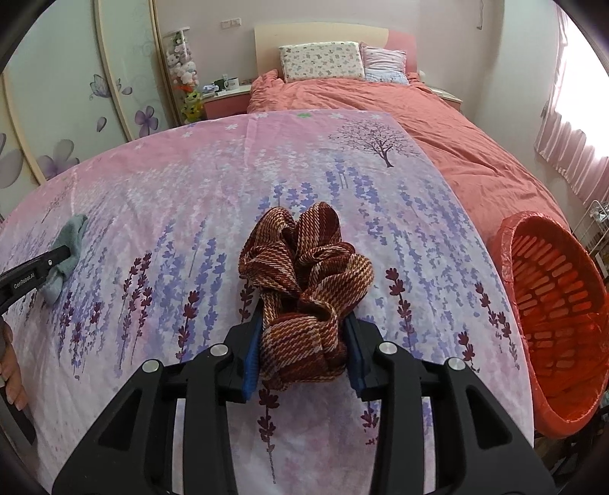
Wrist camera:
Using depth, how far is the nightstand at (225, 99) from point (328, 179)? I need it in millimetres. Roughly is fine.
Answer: 1806
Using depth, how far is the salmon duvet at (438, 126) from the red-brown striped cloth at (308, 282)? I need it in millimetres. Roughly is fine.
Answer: 1276
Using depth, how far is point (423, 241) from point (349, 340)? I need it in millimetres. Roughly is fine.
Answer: 107
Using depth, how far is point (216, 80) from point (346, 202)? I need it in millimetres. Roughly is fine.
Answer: 2181
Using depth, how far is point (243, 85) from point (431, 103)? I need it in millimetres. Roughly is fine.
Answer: 1487
